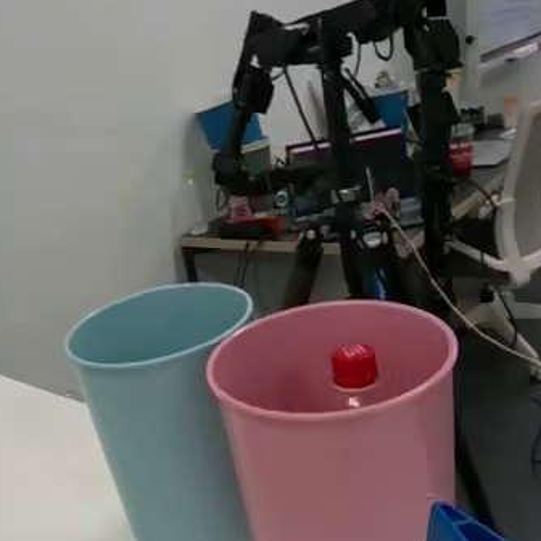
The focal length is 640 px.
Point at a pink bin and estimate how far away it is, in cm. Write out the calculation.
Position in the image: (338, 528)
Opposite edges: (240, 483), (454, 483)
Size in the image = 454 - 240 = 214 px
Real size ≈ 14.0 cm
Depth = focal length * real size / size in the image = 640 * 14.0 / 214 = 41.9 cm
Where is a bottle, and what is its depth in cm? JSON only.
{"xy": [355, 374], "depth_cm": 44.2}
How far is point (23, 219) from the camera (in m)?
1.696
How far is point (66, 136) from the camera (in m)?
1.744
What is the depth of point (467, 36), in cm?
287.4
